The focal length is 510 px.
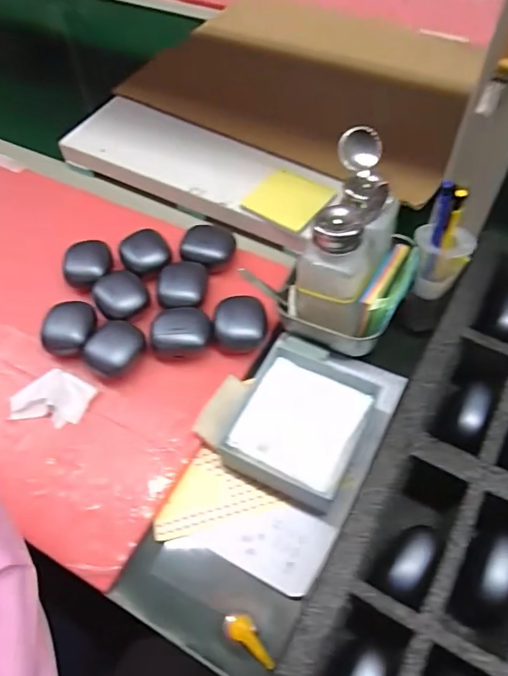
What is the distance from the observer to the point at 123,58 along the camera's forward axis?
1.032 metres

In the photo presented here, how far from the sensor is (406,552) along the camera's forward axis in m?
0.330

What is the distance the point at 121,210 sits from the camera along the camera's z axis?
0.599 meters

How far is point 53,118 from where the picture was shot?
1262 millimetres

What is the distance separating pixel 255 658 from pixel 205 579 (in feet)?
0.215

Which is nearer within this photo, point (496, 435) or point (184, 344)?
point (496, 435)

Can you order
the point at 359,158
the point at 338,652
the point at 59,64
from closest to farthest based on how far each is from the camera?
the point at 338,652
the point at 359,158
the point at 59,64

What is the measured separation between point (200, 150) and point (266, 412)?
1.167 feet

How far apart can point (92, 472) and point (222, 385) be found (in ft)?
0.443

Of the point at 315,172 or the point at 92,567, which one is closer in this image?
the point at 92,567

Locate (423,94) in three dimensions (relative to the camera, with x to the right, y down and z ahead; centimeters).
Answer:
(20.9, -30.0, 66.0)

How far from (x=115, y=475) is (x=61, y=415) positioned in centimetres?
7.9

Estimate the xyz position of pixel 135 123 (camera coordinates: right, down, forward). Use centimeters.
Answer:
(-15.1, -27.0, 66.5)

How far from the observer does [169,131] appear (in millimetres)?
652

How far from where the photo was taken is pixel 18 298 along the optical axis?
0.538 meters

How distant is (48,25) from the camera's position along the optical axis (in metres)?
1.075

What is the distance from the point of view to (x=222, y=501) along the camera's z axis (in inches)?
16.39

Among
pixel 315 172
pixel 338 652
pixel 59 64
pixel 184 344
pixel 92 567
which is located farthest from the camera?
pixel 59 64

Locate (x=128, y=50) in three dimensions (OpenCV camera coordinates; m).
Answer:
(-0.242, -0.549, 1.015)

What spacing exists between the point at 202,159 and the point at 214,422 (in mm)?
340

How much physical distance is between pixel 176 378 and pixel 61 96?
39.49 inches

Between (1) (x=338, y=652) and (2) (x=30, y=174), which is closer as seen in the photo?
(1) (x=338, y=652)

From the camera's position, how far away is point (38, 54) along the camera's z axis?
114.8 cm
